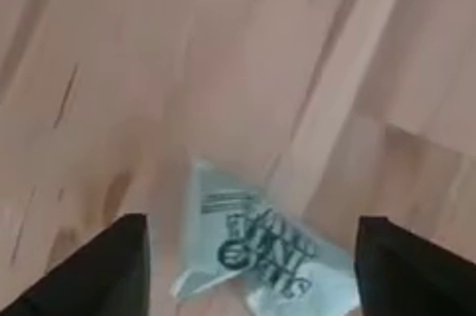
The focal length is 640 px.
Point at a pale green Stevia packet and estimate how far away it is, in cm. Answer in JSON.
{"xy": [243, 243], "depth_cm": 15.9}
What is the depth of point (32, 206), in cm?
17.3
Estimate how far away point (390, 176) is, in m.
0.158
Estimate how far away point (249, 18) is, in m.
0.170
